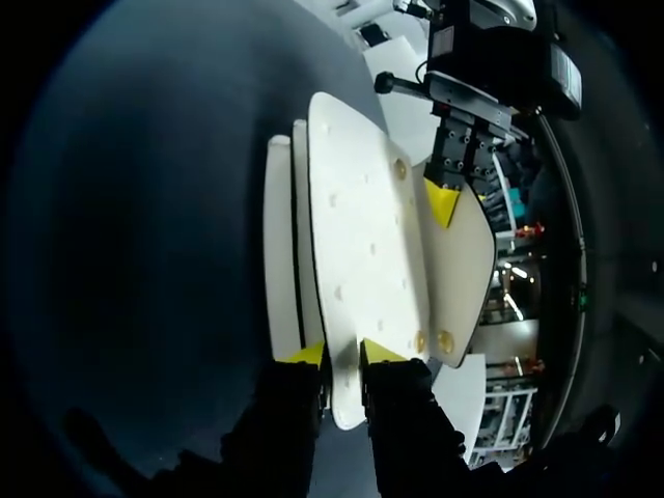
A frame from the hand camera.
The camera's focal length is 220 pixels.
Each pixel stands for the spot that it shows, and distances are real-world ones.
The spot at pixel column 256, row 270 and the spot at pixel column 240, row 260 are 14 millimeters apart.
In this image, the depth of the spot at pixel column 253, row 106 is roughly 138 millimeters.
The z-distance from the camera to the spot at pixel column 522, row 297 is 3029 millimeters.
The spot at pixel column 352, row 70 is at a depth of 332 millimeters.
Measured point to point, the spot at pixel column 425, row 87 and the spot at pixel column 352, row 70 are 373 millimeters apart.
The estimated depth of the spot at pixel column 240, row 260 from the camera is 124 millimeters.
